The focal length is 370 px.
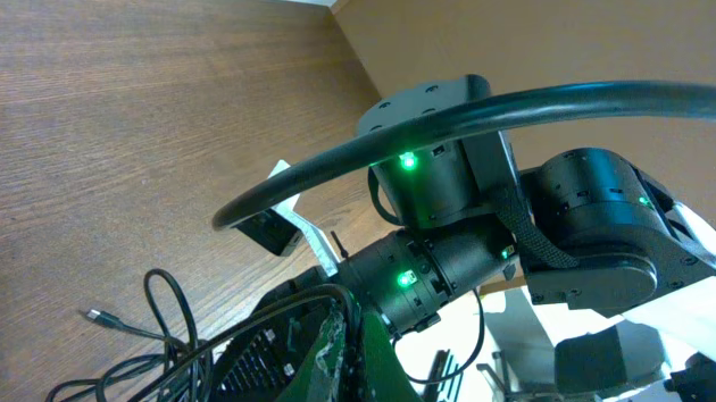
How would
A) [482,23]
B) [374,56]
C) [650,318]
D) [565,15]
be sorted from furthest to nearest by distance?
1. [374,56]
2. [482,23]
3. [565,15]
4. [650,318]

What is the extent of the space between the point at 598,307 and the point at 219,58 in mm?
550

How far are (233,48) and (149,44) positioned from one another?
141 mm

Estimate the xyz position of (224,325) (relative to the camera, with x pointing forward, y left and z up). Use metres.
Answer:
(0.390, 0.141, -0.132)

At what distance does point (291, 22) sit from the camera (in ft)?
2.42

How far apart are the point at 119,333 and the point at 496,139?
33.8cm

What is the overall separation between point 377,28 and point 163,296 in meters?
0.75

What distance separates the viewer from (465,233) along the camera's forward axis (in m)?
0.20

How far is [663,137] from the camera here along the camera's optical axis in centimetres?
67.6

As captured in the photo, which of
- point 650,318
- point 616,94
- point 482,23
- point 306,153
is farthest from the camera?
point 482,23

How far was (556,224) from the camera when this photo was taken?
0.604ft

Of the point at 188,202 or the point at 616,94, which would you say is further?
the point at 188,202

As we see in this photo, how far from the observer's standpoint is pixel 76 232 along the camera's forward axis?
32.2 cm

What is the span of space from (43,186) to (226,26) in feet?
1.24

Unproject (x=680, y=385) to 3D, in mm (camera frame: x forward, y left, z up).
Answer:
(309, -275, -158)

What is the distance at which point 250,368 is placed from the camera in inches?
7.91

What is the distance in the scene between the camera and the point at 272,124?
574 millimetres

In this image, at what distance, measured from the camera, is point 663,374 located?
31.7 centimetres

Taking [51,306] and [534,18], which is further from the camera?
[534,18]

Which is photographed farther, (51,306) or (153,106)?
(153,106)

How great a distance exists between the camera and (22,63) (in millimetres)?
341

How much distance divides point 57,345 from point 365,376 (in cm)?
33.0

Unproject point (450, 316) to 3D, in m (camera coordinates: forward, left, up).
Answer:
(0.763, -0.193, -0.240)
